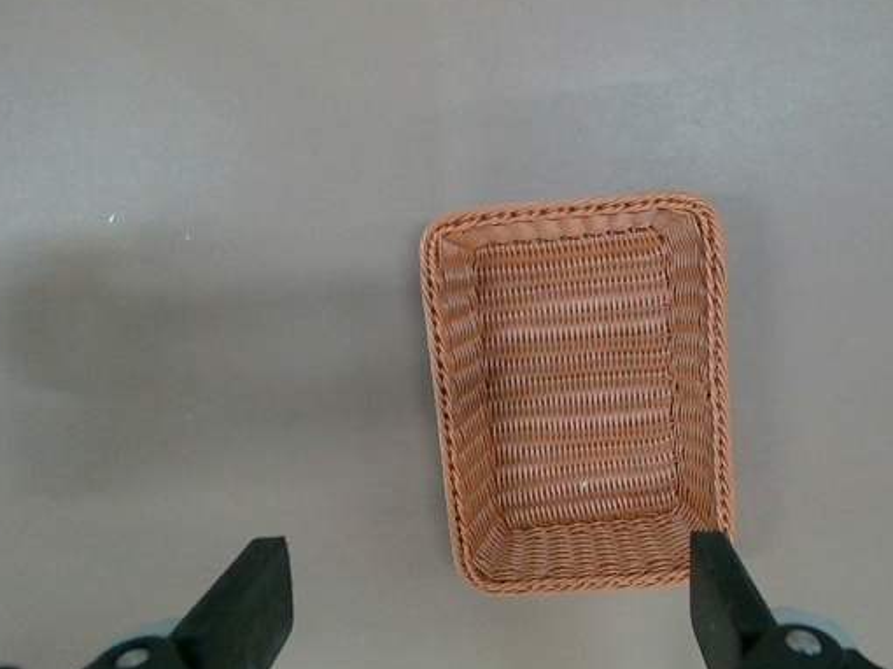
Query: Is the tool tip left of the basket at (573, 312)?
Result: Yes.
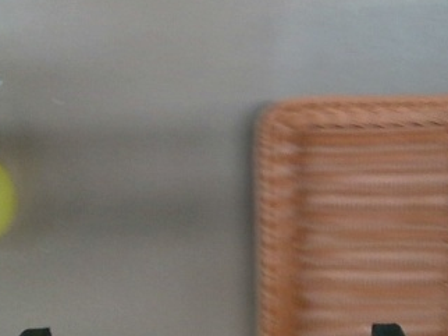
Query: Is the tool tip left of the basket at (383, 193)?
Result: Yes.
